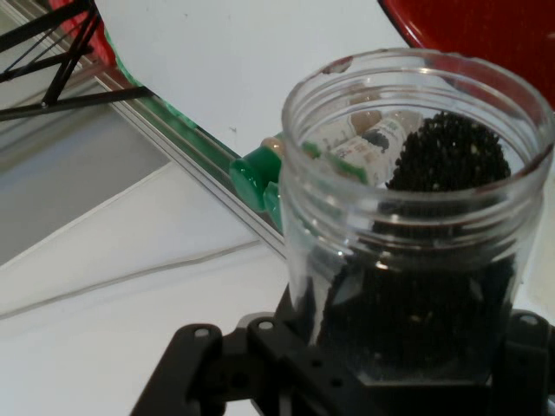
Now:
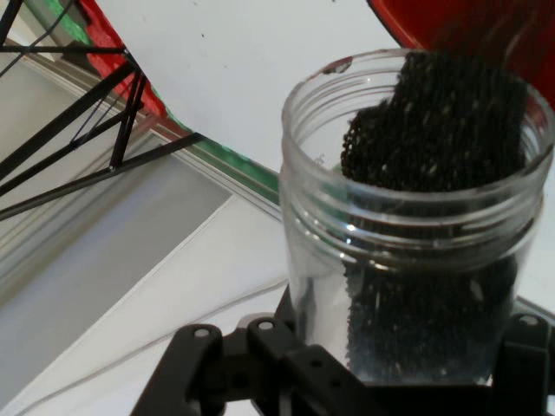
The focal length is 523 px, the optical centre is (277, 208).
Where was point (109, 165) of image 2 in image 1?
[41, 102]
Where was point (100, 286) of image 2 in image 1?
[9, 230]
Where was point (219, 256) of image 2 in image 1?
[145, 220]
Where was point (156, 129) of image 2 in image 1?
[101, 77]
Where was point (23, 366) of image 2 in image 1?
out of view
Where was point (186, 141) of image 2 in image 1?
[130, 94]
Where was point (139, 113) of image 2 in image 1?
[85, 58]
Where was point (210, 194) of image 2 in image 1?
[146, 156]
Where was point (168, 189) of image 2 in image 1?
[103, 143]
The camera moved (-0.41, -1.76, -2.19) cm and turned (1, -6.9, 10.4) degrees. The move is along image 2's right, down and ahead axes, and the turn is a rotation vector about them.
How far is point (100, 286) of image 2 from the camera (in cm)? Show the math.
Same point in image 1: (9, 230)
Lens distortion: small
Corrected for the turn = (9, 230) rotated by (-1, 6.9, -10.4) degrees = (92, 278)
Disparity in x = 92 - 100 = -8 px, too small to triangulate
Estimated depth ≈ 96.1 cm
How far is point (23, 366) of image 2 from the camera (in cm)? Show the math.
Same point in image 1: out of view, so can't triangulate
Estimated depth ≈ 90.1 cm
